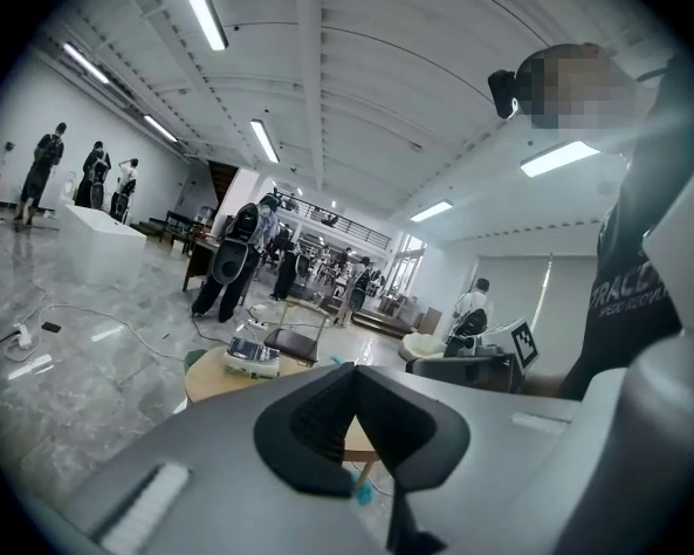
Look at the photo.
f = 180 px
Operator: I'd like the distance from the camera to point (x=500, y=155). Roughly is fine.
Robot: 1.3 m
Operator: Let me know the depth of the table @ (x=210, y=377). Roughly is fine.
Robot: 0.6 m
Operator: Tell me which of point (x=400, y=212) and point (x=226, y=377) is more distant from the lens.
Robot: Point (x=400, y=212)
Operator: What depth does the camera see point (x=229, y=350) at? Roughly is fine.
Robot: 0.7 m
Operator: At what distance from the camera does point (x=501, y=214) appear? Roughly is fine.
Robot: 2.3 m
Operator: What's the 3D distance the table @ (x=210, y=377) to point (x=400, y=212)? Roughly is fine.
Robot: 4.2 m
